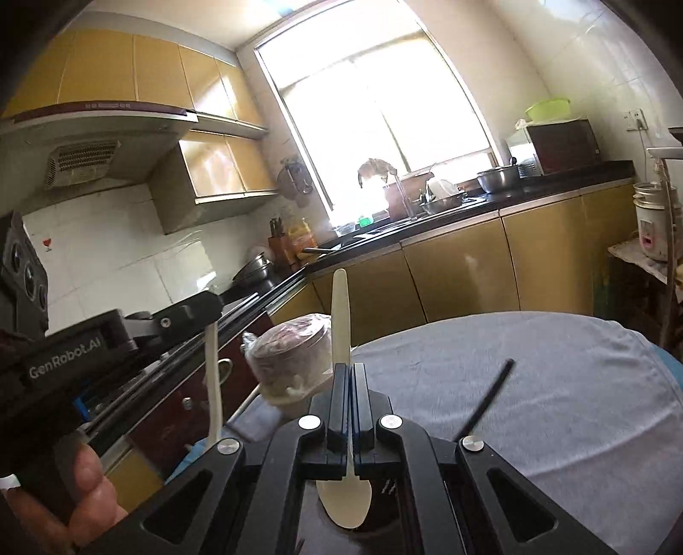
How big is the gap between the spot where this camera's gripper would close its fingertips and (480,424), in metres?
0.261

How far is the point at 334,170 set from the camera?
1.563m

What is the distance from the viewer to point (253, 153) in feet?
4.702

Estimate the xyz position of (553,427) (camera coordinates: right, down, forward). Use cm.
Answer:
(24.6, 15.0, 21.0)

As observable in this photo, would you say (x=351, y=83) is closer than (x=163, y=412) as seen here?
No

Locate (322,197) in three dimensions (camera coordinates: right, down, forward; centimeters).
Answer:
(-15.4, -66.2, 158.9)

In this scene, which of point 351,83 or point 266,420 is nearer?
point 266,420

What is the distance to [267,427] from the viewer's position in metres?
0.453

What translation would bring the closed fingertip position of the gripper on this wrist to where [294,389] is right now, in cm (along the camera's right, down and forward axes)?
(-7.9, 9.7, 25.0)

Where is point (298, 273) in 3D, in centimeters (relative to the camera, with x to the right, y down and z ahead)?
(-20.0, -11.8, 109.0)

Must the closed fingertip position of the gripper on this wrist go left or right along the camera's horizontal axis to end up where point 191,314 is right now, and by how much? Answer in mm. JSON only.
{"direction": "left", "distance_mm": 84}

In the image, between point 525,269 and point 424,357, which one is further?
point 525,269

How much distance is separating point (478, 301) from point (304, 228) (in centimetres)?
112.5

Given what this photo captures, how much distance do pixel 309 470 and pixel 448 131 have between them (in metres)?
1.743

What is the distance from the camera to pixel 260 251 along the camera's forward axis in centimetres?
156.0

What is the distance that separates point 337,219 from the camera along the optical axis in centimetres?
167.3

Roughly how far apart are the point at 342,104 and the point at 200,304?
70.28 inches

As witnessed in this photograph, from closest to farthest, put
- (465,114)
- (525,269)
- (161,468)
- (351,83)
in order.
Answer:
(161,468)
(525,269)
(465,114)
(351,83)

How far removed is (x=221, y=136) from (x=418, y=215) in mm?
1204

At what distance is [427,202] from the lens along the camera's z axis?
45.97 inches

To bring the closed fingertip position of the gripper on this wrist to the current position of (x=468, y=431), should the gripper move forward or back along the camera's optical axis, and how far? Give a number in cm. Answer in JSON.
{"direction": "forward", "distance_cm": 15.1}

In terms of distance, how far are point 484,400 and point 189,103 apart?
5.035 feet

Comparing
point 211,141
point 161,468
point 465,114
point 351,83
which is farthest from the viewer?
point 351,83

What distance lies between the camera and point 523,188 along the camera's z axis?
897mm

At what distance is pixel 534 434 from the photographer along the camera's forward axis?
22.0cm

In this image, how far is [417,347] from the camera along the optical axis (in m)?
0.526

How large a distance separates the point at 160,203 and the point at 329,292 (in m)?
0.998
